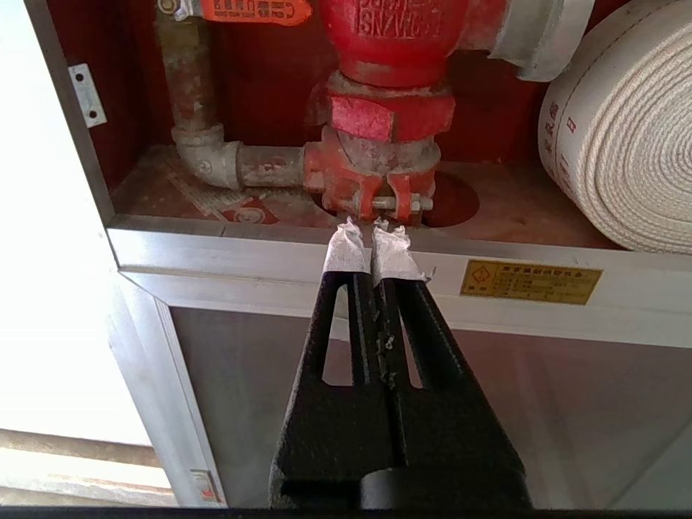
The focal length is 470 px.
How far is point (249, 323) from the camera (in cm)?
39.4
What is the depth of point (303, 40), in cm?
39.5
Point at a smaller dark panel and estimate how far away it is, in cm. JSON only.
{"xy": [513, 403], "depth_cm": 42.5}
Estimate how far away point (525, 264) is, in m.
0.32
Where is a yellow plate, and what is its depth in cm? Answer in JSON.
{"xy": [529, 281], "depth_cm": 33.0}
